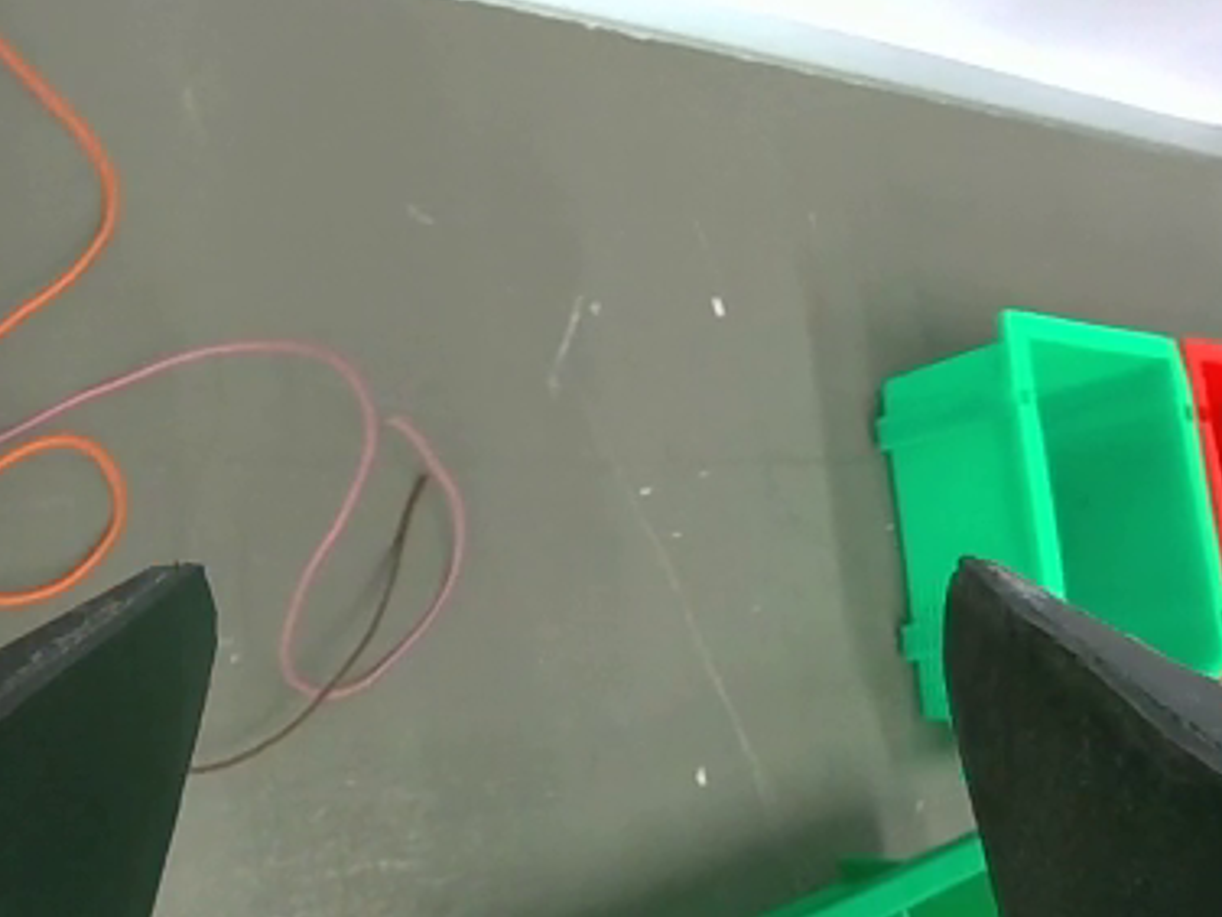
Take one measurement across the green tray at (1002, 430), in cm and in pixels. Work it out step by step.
Physical size ≈ 13.3 cm
Edges: (902, 525), (1208, 480)
Size in the image = √((1208 − 902)² + (525 − 480)²) = 309 px
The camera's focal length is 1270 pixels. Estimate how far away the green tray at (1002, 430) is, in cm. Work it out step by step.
Distance from the camera = focal length × physical size / size in the image = 1270 × 13.3 / 309 = 54.7 cm
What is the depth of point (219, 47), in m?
0.427
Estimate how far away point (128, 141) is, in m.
0.402
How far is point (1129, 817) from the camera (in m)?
0.098
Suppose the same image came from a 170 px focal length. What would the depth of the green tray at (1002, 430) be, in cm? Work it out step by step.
Distance from the camera = focal length × physical size / size in the image = 170 × 13.3 / 309 = 7.3 cm
